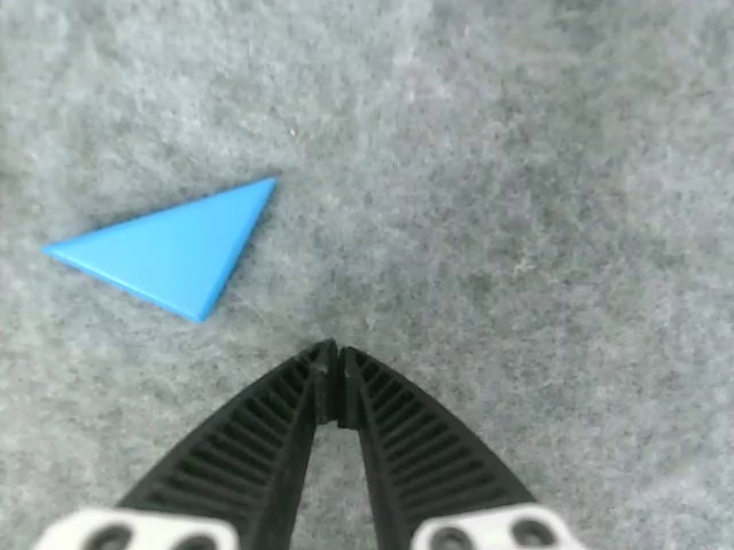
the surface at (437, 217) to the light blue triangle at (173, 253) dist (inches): 2.3
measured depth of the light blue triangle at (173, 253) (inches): 4.2
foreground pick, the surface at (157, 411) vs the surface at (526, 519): surface at (526, 519)
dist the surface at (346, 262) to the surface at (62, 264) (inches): 2.4
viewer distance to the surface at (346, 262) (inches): 4.7
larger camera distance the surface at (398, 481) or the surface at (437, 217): surface at (437, 217)
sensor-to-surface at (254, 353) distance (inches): 4.7
